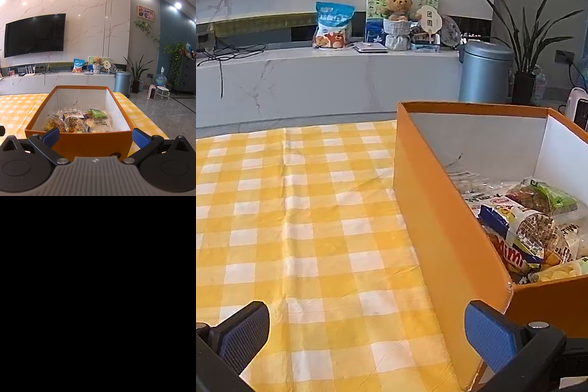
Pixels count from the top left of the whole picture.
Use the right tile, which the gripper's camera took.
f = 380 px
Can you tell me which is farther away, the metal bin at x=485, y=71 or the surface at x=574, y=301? the metal bin at x=485, y=71
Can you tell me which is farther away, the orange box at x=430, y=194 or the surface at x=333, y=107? the surface at x=333, y=107
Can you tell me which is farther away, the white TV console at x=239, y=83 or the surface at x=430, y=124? the white TV console at x=239, y=83
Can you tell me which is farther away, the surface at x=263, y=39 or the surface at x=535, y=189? the surface at x=263, y=39
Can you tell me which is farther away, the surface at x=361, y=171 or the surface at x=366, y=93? the surface at x=366, y=93
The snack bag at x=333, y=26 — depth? 6ft
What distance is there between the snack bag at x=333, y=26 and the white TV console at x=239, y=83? 2ft
